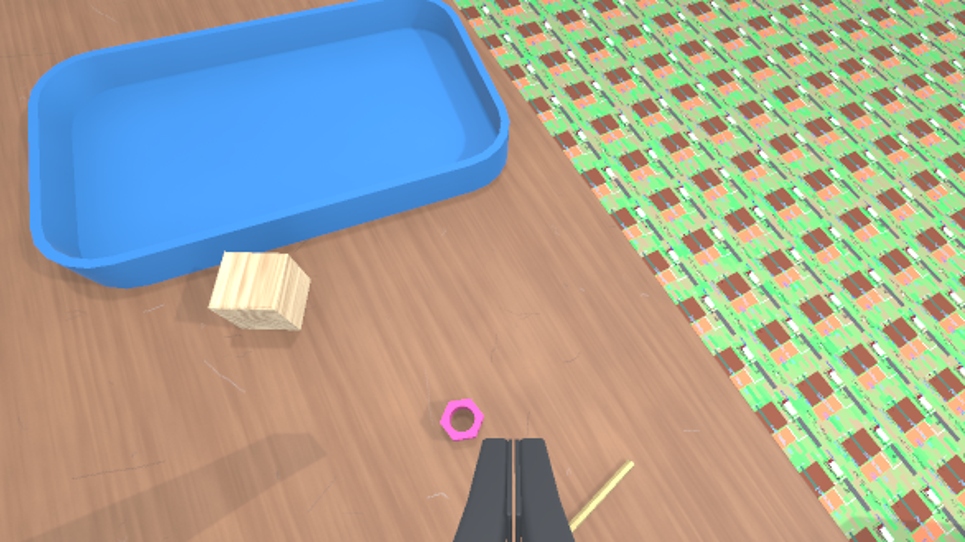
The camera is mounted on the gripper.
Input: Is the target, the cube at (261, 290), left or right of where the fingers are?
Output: left
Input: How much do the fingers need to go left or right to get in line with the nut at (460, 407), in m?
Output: left 0.028
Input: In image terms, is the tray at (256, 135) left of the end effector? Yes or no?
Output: Yes.
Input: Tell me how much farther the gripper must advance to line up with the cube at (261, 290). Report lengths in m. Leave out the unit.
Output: 0.088
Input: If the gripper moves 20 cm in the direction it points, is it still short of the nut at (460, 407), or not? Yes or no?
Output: No.
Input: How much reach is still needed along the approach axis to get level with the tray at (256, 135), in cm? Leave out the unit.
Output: 18.7
